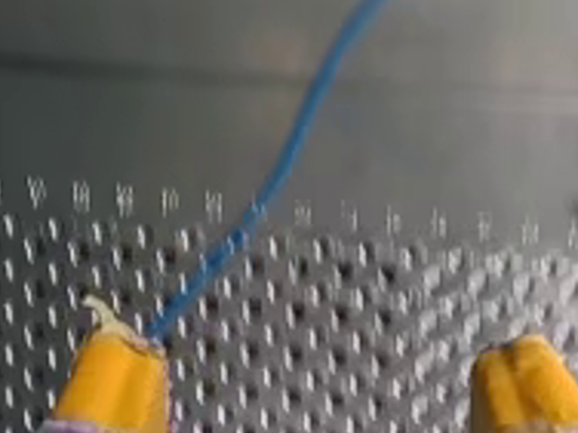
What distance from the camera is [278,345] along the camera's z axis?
1.380ft

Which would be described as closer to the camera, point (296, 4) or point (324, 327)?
point (296, 4)

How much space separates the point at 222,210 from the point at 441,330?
0.111 metres

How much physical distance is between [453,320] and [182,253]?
125mm

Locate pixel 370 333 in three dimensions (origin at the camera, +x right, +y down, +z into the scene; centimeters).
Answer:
(3.7, 5.3, 41.6)

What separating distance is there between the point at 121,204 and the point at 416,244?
0.132 meters

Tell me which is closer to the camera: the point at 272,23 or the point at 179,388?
the point at 272,23

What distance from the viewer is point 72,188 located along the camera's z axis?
0.414 metres

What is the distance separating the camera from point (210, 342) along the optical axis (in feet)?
1.395

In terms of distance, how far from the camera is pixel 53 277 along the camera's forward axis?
424mm

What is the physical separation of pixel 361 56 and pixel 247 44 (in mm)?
49

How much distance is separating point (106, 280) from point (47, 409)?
0.226ft

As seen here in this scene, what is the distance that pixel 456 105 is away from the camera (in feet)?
1.288

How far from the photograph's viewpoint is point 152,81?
40.1cm

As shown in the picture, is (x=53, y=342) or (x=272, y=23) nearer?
(x=272, y=23)

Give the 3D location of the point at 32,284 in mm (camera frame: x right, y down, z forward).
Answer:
(-117, 31, 425)

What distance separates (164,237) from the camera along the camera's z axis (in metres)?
0.415

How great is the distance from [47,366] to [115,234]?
0.072 metres

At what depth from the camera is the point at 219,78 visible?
39.9cm

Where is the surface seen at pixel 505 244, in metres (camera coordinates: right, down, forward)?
(0.095, 0.012, 0.403)

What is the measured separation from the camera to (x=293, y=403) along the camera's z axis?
0.429 m
